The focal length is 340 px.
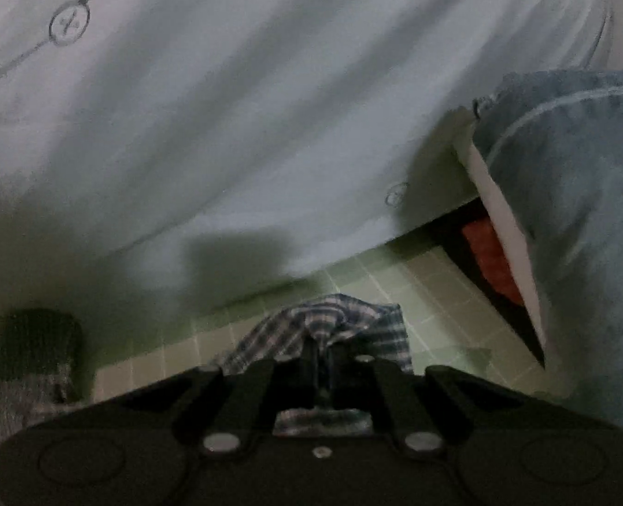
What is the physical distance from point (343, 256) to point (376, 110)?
5.83 inches

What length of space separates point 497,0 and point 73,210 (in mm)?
363

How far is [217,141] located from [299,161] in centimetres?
6.5

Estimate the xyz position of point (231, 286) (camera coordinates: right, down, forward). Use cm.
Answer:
(-7.5, 3.1, 31.6)

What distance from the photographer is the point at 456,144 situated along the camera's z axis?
0.282m

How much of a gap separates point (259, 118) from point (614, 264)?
23.4 cm

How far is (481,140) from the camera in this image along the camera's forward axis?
216mm

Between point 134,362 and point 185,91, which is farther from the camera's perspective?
point 134,362

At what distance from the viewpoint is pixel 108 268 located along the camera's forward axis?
0.253 m

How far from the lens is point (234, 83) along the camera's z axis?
193 mm

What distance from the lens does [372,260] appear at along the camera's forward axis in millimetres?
364

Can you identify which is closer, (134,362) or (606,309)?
(606,309)

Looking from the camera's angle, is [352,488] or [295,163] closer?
[352,488]

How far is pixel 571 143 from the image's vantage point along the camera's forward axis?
150mm

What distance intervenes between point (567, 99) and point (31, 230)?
378mm

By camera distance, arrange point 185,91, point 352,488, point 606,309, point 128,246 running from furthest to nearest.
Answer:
point 128,246
point 185,91
point 606,309
point 352,488

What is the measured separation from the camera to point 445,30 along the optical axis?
204mm

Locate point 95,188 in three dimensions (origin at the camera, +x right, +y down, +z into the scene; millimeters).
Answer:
(-150, -45, 202)

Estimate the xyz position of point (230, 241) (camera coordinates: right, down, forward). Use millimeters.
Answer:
(-68, -9, 284)

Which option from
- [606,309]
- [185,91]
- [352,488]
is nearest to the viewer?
[352,488]

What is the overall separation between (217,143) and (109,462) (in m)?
0.210

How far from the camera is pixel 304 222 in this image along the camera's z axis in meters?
0.296

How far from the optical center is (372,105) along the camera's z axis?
0.237 meters
